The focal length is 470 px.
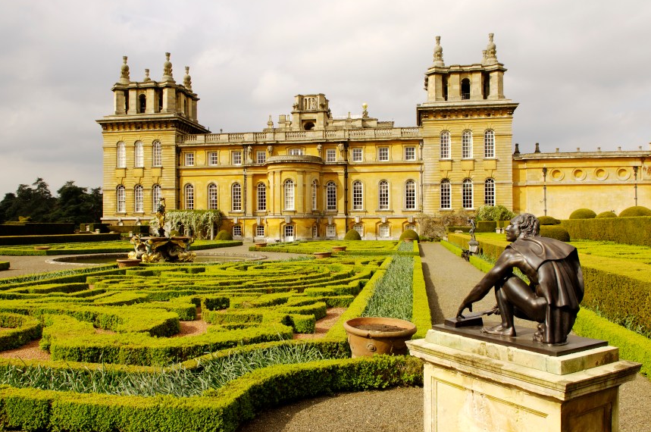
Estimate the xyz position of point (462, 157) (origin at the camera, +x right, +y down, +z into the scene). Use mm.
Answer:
(10375, -4444, 35673)

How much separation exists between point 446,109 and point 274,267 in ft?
85.7

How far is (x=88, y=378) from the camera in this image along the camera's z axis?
4.57 metres

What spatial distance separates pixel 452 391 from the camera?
3.19 m

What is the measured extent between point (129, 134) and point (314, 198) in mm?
16862

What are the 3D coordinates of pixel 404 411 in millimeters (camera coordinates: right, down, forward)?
(767, 1901, 4570)

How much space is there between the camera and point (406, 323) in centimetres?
599

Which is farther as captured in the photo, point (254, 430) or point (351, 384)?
point (351, 384)

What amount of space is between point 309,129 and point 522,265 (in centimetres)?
4449

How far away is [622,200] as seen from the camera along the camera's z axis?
36210 millimetres

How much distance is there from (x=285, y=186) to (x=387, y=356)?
31.3 m

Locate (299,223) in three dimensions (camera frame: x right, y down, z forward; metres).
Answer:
(-1.97, 0.61, 35.89)

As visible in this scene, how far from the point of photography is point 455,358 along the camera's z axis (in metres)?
3.05

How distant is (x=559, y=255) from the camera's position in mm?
2898

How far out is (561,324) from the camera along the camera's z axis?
110 inches

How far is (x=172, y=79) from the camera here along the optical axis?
4027cm

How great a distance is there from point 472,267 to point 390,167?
2219 cm

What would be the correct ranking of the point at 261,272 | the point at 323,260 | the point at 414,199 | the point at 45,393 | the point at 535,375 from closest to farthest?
the point at 535,375 < the point at 45,393 < the point at 261,272 < the point at 323,260 < the point at 414,199

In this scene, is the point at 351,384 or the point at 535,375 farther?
the point at 351,384

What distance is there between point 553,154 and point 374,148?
45.4ft

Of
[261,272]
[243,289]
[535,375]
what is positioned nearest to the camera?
[535,375]

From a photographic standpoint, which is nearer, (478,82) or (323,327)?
(323,327)

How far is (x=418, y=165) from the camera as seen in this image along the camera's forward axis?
37.3 m
